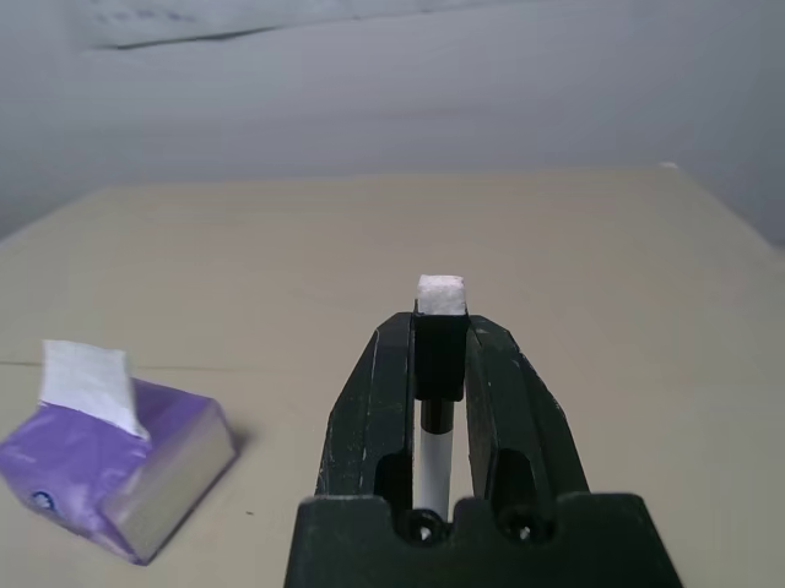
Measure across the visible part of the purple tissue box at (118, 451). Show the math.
True span ~ 11.6 cm
Endpoints: (65, 407), (189, 509)
Span in pixels = sqrt((189 - 65)**2 + (509 - 407)**2) = 161 px
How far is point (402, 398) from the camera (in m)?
0.091
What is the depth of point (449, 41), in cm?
120.6
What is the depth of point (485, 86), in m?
1.250
